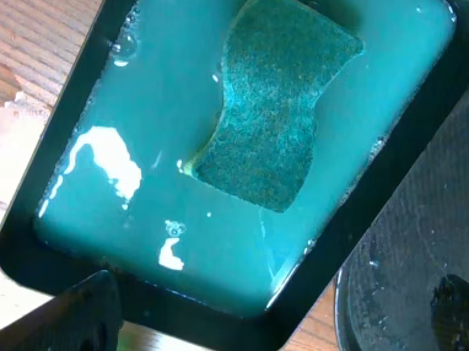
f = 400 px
In the gripper's forward direction, the gap from the tips to the dark teal rectangular tray at 43,269 measures 0.114 metres.
The lateral shift required before the jaws line up with the sponge at 289,49 is 0.007 metres right.
Horizontally, the dark teal rectangular tray at 43,269 is offset from the gripper to the left.
In the pointing direction, the distance still to close between the jaws and the sponge at 289,49 is 0.145 metres.
